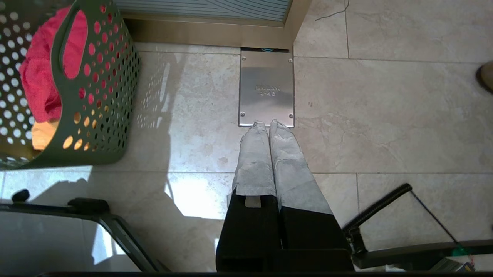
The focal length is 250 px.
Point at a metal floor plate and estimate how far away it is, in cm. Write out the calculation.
Position in the image: (266, 76)
Endpoints: (239, 87), (294, 88)
Apparent size = √((294 - 239)² + (88 - 87)²) = 55 px
Physical size ≈ 15.9 cm
Distance from the camera = focal length × physical size / apparent size = 250 × 15.9 / 55 = 72.3 cm
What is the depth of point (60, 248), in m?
0.421
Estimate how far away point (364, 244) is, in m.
0.671
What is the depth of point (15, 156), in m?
0.566
